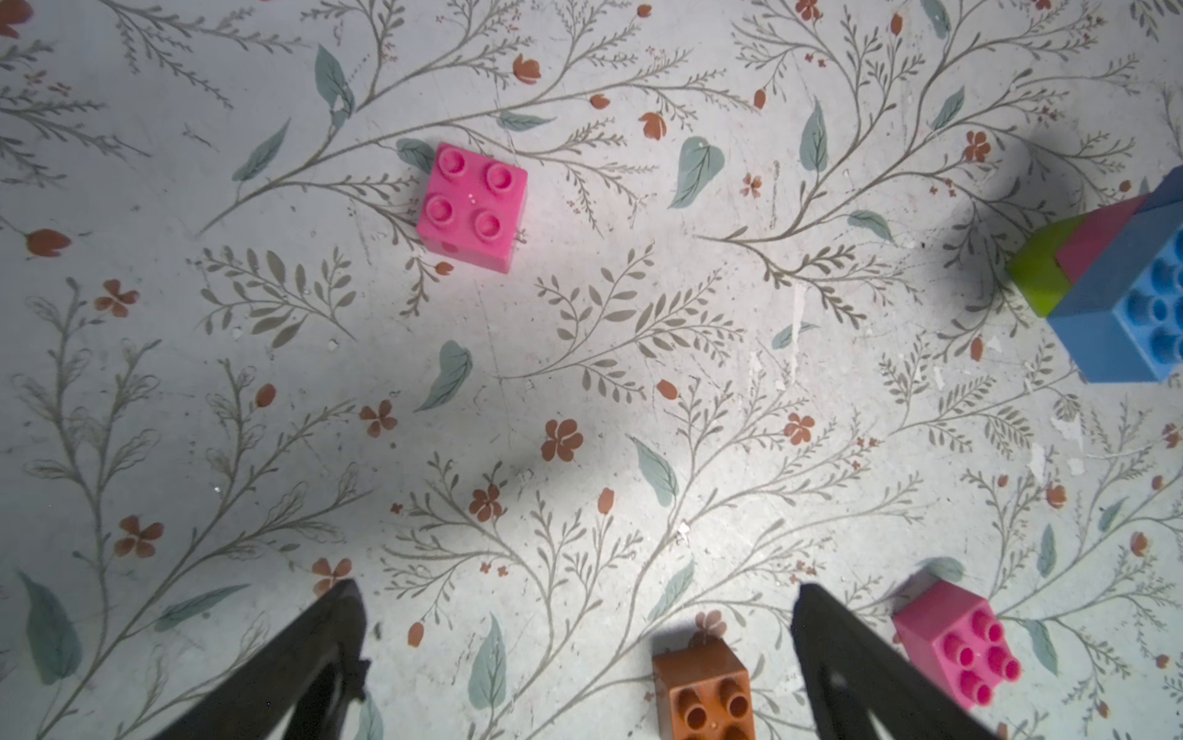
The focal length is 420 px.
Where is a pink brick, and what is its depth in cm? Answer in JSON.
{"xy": [474, 198], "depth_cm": 14.2}
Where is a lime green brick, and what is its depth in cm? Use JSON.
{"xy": [1032, 268], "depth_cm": 19.7}
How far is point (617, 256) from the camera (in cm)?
17.2
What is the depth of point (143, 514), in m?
0.140
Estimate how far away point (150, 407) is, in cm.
14.1
